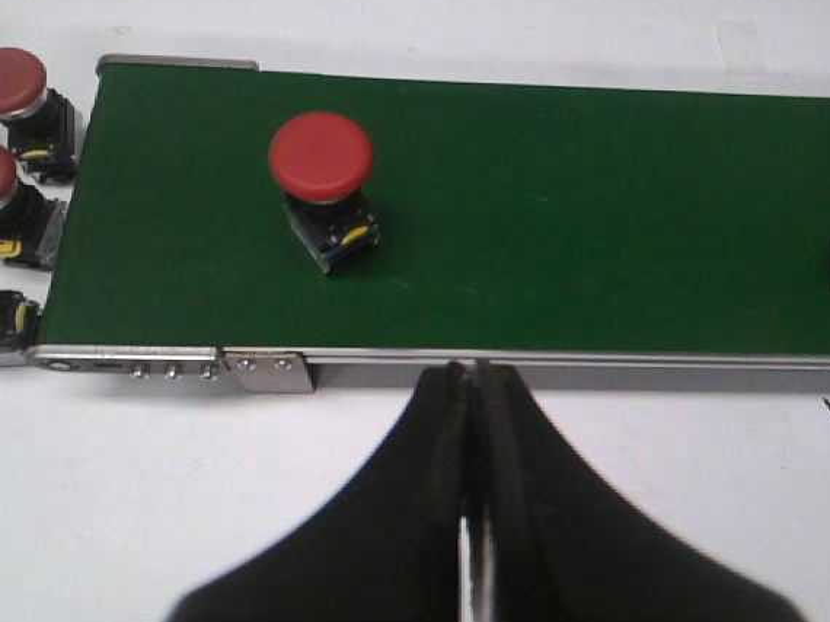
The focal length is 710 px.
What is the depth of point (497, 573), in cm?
7.4
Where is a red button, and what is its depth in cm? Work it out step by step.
Pixel: (322, 150)
Edges: (270, 157), (372, 157)
Apparent size = 372 − 270 = 102 px
Physical size ≈ 3.8 cm
Depth = focal length × physical size ÷ apparent size = 710 × 3.8 ÷ 102 = 26.5 cm
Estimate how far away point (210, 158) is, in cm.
34.1
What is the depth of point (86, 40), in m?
0.441
